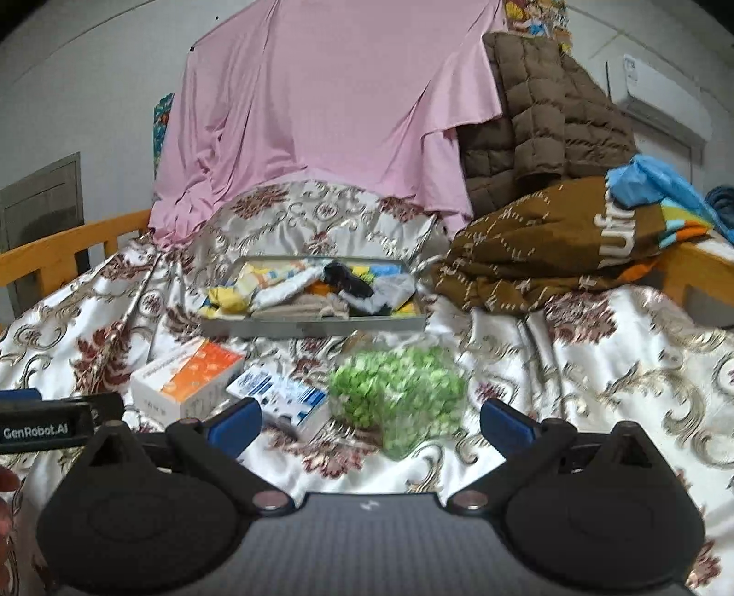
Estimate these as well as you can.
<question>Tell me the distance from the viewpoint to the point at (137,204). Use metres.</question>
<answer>1.190m</answer>
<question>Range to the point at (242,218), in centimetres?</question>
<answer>78.1cm</answer>
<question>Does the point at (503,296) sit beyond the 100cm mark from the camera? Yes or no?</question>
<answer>No</answer>
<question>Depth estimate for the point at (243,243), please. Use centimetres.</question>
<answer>72.0cm</answer>
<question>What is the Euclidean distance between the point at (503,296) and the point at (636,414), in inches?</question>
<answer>11.2in</answer>
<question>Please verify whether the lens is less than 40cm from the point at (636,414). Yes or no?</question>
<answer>Yes</answer>
